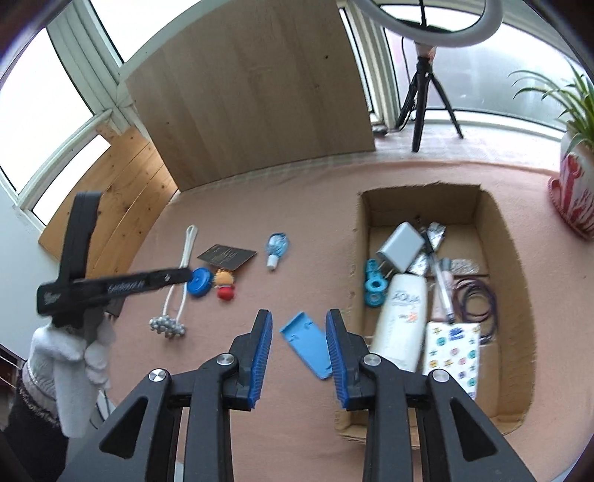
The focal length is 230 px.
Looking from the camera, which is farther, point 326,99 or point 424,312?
point 326,99

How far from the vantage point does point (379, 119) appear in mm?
457

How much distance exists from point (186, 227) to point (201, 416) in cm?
49.3

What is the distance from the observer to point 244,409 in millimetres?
62

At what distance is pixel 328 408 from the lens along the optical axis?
7.64 inches

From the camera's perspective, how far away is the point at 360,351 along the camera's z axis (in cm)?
8.3

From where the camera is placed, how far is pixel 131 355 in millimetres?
299

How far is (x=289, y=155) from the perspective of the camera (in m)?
0.467

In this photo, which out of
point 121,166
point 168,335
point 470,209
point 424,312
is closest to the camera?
point 424,312

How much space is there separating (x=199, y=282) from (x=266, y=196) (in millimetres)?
205

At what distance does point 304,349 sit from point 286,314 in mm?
52

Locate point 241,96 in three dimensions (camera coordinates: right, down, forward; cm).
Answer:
(-11.4, -33.0, 38.5)

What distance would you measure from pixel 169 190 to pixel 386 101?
652 millimetres

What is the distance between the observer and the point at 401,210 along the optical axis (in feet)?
0.866

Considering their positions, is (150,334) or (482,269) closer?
(482,269)

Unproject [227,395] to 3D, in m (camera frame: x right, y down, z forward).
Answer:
(-0.022, 0.046, 0.062)

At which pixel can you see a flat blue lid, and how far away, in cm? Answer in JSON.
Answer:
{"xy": [308, 345], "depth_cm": 24.0}

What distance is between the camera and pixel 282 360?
240mm
